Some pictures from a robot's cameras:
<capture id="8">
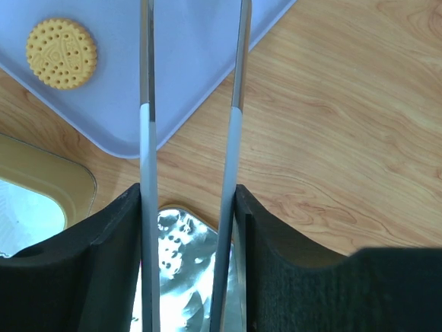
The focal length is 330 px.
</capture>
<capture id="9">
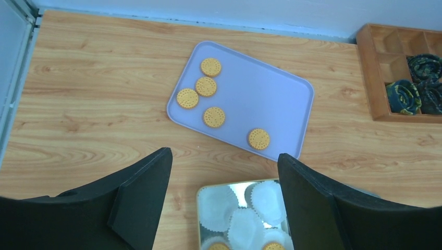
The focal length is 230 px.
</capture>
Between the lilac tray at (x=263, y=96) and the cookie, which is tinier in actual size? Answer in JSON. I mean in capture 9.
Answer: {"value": "cookie"}
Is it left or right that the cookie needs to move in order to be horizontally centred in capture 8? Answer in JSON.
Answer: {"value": "right"}
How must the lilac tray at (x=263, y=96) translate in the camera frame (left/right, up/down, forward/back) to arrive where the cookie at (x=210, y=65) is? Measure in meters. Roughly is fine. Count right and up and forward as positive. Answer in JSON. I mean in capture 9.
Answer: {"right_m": -0.12, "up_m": 0.07, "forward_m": -0.01}
